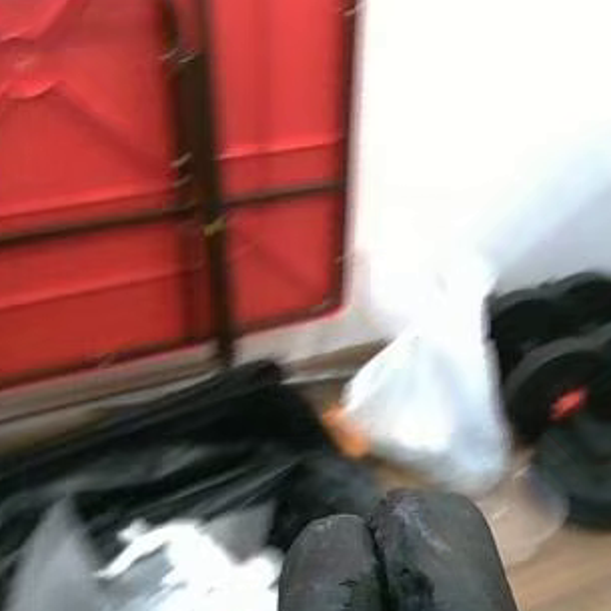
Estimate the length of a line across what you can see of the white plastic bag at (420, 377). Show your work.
True size ~ 33.0 cm
Endpoints: (410, 270), (431, 477)
Size in the image = sqrt((431 - 410)**2 + (477 - 270)**2) = 208 px
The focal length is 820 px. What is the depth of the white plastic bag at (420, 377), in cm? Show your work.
Depth = focal length * true size / size in the image = 820 * 33.0 / 208 = 130.1 cm
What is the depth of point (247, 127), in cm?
110.4
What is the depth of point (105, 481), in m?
0.902
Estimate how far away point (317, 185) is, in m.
1.194
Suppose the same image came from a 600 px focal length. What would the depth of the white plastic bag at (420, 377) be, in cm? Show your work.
Depth = focal length * true size / size in the image = 600 * 33.0 / 208 = 95.2 cm
